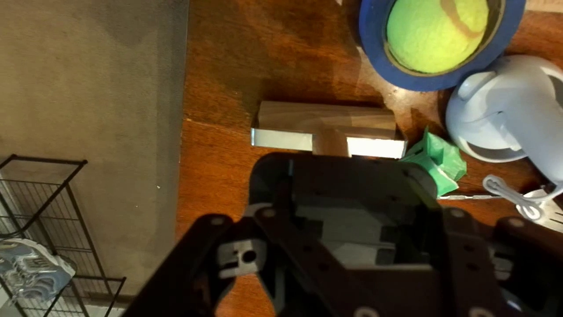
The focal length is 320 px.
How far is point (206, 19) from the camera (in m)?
0.256
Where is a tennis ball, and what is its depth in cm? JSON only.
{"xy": [434, 27], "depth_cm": 20.3}
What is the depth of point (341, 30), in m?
0.257
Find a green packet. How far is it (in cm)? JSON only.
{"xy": [433, 153], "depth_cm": 28.6}
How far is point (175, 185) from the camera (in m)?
1.359
